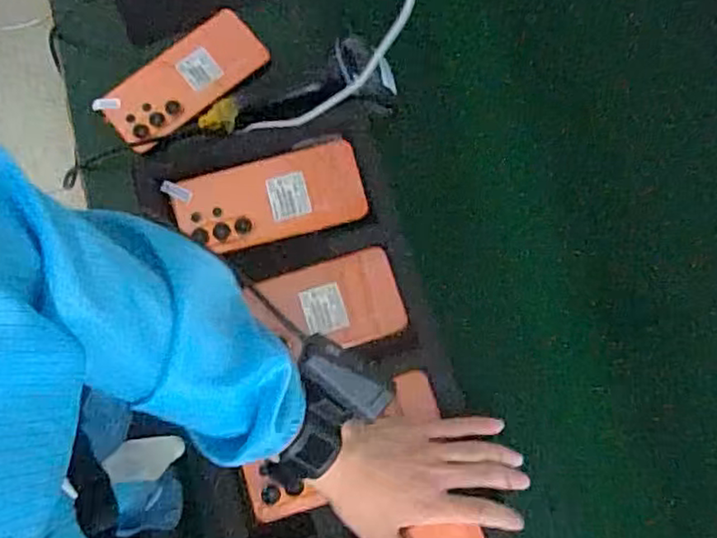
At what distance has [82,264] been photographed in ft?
1.022

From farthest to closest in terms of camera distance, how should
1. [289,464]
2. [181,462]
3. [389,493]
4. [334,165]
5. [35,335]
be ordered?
[334,165] > [181,462] > [389,493] > [289,464] > [35,335]

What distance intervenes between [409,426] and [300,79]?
1.088ft

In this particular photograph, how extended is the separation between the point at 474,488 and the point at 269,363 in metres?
0.208

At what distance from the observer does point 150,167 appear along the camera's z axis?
60.8cm

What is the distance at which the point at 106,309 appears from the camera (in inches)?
12.39

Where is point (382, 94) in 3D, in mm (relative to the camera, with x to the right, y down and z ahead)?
(22, -162, 596)

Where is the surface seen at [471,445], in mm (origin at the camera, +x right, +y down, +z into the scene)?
(88, 138, 501)

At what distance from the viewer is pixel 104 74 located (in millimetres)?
688

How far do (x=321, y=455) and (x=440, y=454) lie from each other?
0.105 meters

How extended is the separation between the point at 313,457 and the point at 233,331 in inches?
4.45

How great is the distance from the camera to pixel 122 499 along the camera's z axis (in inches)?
16.66

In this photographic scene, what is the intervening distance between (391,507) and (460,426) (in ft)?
0.276

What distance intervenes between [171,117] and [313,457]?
0.377m

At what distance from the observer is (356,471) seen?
1.538ft

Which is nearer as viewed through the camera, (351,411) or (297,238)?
(351,411)

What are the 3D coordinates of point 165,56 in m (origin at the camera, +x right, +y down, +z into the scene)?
(-0.196, -0.215, 0.649)

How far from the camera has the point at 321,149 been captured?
1.911 ft

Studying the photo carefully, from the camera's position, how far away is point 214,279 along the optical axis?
391 mm

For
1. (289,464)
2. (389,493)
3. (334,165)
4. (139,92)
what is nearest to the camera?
(289,464)

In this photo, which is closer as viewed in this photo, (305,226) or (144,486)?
(144,486)

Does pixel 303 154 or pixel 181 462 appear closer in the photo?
pixel 181 462

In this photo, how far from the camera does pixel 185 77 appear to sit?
0.645 m
